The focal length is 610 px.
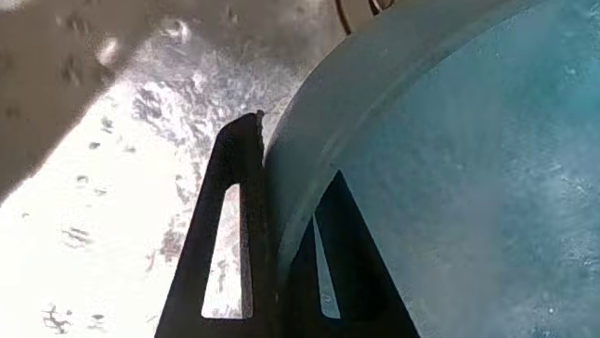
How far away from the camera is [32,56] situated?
0.870 feet

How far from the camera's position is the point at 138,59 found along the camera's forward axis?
0.913 ft

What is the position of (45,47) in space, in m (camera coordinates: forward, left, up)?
(0.266, 0.118, 0.057)

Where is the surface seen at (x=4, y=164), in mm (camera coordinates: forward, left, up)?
(272, 141, 2)

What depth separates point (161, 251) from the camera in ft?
0.99

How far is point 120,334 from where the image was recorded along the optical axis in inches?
12.01

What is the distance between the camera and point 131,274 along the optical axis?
29.9 centimetres

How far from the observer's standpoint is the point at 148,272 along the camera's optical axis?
30.1cm

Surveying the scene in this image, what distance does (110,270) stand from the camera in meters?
0.30

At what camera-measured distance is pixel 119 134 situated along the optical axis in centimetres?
28.3

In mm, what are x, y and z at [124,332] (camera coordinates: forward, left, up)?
(305, 91, -86)

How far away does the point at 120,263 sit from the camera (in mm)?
297
